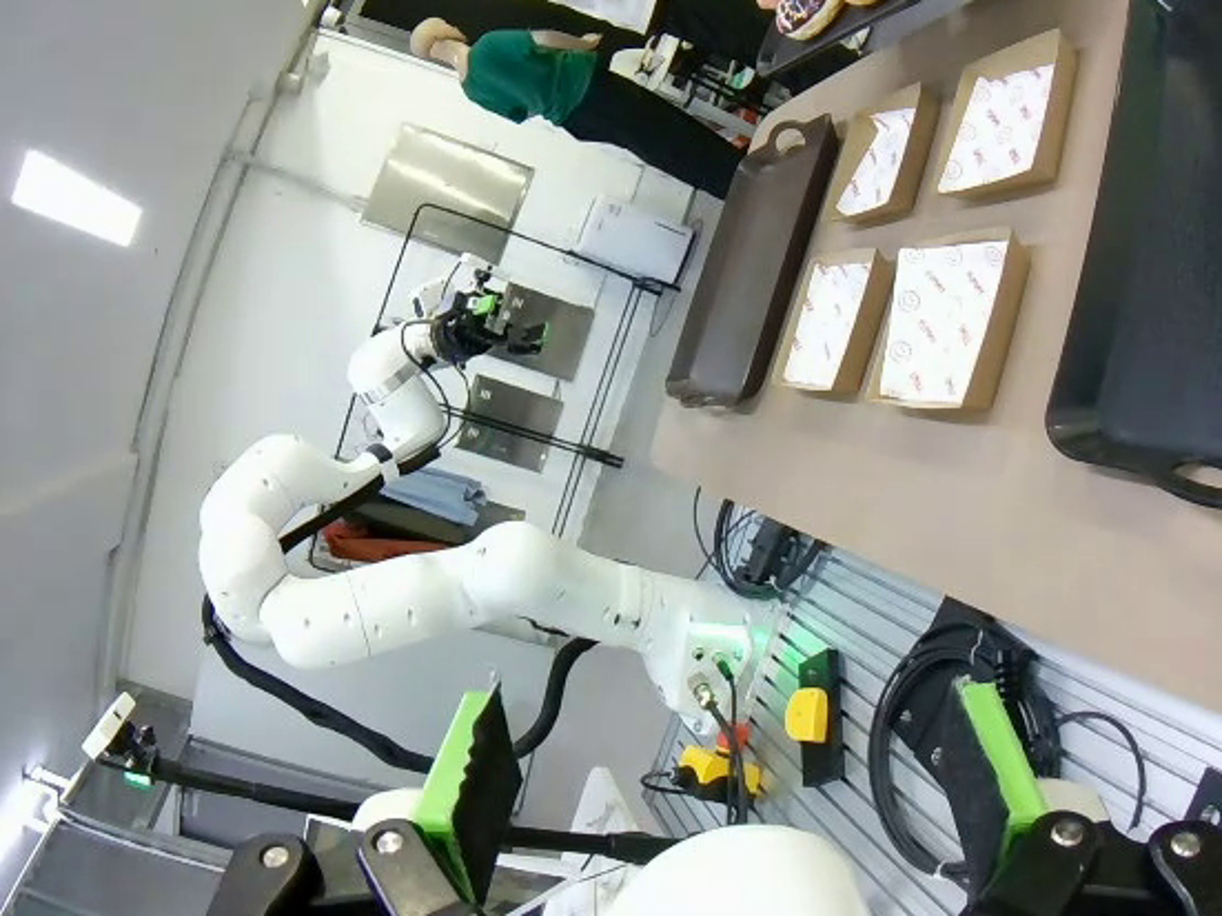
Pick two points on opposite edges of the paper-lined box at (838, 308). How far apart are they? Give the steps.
Actual size: about 14.7 cm
Opposite edges: (812, 392), (856, 252)
Size in pixels = sqrt((856 - 812)^2 + (392 - 252)^2) = 147 px
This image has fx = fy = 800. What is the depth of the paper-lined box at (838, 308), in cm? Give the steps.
Depth = focal length * actual size / size in pixels = 800 * 14.7 / 147 = 80.0 cm
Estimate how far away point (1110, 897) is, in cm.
8.3
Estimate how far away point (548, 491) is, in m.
4.448
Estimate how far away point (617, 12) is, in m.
2.183
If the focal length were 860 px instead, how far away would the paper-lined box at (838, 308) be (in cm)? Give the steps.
Depth = focal length * actual size / size in pixels = 860 * 14.7 / 147 = 86.0 cm
